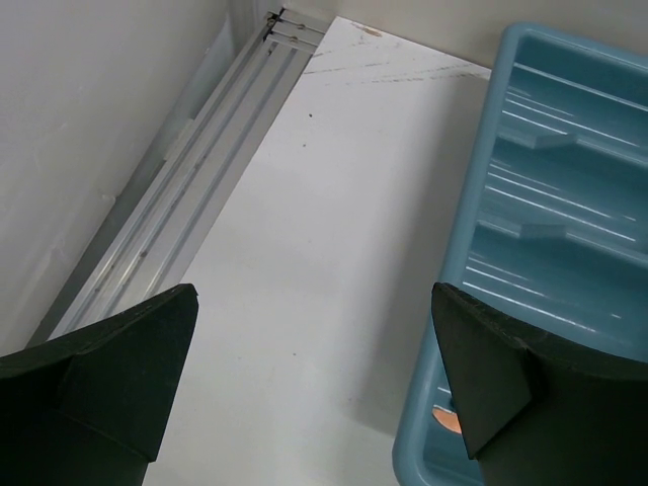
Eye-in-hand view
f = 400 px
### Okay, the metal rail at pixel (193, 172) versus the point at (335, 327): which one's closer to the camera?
The point at (335, 327)

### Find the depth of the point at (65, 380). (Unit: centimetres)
7.6 centimetres

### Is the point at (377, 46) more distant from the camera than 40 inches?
No

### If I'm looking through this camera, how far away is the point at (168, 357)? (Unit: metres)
0.125 metres

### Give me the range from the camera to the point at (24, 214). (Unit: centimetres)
35.6 centimetres

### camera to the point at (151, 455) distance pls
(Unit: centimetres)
11.3 centimetres

